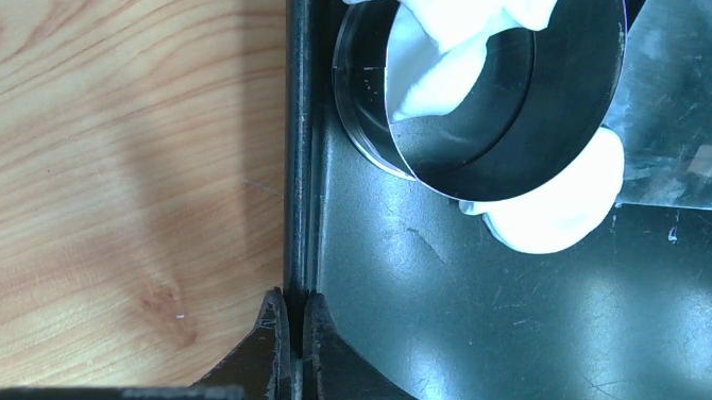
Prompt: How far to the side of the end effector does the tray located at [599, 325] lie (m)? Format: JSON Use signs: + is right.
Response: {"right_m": 0.128}

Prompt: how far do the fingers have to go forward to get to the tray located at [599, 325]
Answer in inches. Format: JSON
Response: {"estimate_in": 0.7}

